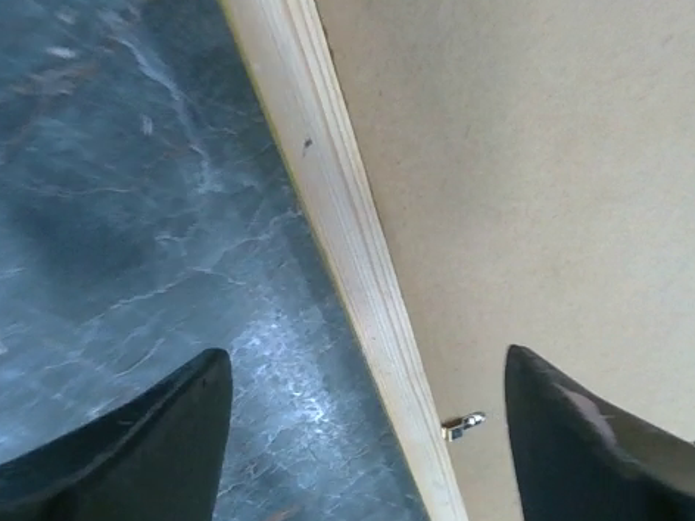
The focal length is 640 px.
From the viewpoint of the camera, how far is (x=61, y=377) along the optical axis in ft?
0.58

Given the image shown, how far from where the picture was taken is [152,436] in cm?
9.4

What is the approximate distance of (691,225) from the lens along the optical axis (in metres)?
0.21

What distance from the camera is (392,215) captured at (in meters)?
0.17

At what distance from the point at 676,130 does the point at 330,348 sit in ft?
0.40

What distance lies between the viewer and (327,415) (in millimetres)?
222

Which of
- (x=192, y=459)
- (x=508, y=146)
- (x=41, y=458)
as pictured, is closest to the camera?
(x=41, y=458)

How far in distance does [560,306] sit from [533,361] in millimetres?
92

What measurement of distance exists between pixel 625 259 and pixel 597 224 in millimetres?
24

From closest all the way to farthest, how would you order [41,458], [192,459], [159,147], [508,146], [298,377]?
[41,458], [192,459], [159,147], [508,146], [298,377]

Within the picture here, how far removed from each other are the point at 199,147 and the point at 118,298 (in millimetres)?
47

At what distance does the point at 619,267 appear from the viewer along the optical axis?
0.691 ft

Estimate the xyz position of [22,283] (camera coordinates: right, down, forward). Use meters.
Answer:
(-0.078, 0.006, 0.155)

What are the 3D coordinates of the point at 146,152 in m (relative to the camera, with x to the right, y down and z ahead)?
(-0.045, -0.024, 0.145)

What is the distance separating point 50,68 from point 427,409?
0.15 meters

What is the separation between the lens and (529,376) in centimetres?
12.0

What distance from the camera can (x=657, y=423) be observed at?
0.28 m

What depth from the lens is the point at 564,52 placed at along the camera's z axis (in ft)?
0.51

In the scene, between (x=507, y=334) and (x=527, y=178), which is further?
(x=507, y=334)

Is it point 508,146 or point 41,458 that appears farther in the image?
point 508,146

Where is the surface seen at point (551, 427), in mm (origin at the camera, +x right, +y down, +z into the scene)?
(35, 28, 106)

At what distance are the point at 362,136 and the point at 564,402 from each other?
0.08 metres

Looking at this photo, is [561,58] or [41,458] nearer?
[41,458]
